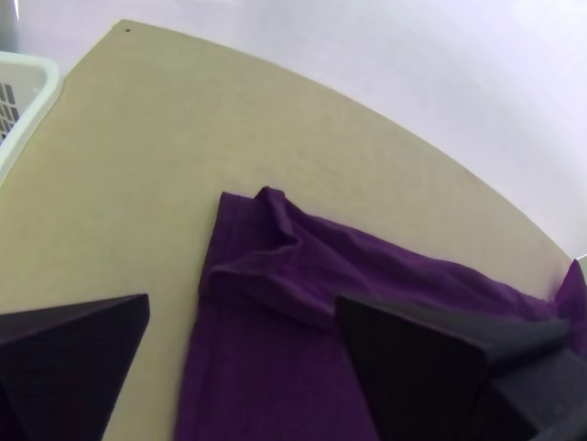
The spot at pixel 145,204 is at a depth of 248 millimetres.
Of the spot at pixel 86,325 and the spot at pixel 204,70, the lower depth value goes to the spot at pixel 86,325.
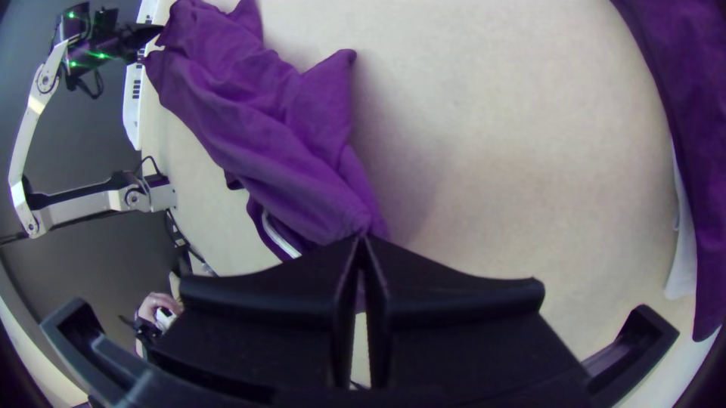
The spot at pixel 256,123 is at a depth of 201 millimetres.
Of the spot at pixel 324,39 and the spot at pixel 505,125, the lower depth value goes to the spot at pixel 505,125.
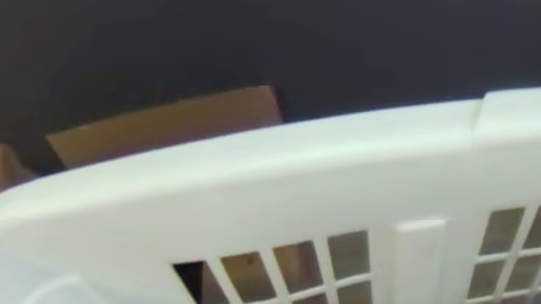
The spot at pixel 248,217 is at a depth of 166 millimetres.
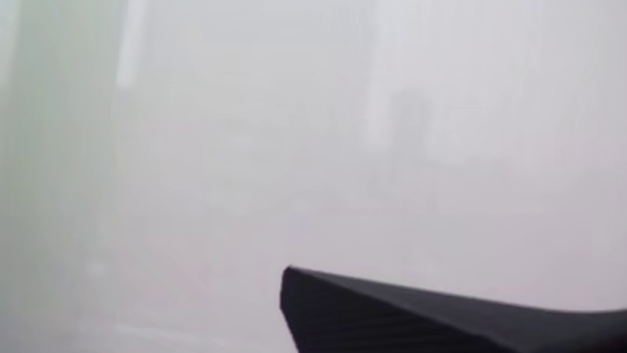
The spot at pixel 420,109 is at a depth of 669 millimetres.
